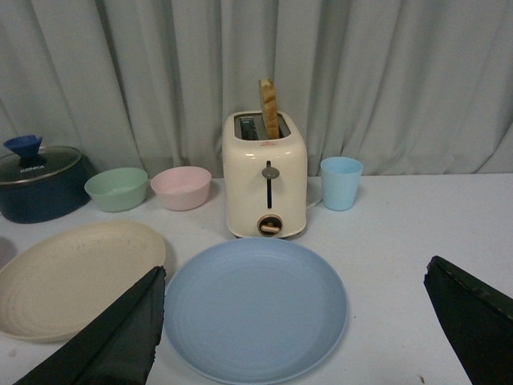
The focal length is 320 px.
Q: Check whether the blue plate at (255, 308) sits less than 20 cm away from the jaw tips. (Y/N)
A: N
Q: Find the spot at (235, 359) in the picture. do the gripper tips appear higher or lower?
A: higher
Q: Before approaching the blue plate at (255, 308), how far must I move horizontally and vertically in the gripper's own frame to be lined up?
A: 1.1 cm left / 25.6 cm down
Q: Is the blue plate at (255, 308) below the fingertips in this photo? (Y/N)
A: Y
